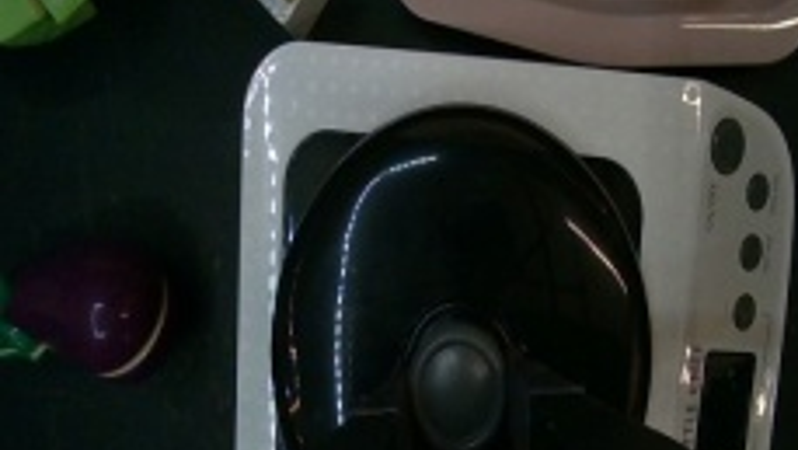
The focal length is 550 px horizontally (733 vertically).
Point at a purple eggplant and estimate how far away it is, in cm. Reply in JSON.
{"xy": [88, 305], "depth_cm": 17.4}
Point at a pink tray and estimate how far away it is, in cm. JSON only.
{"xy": [594, 8], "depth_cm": 19.0}
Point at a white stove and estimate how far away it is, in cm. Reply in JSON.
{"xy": [315, 113], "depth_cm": 17.0}
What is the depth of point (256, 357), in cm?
17.6
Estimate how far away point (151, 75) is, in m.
0.202
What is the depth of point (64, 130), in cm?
20.5
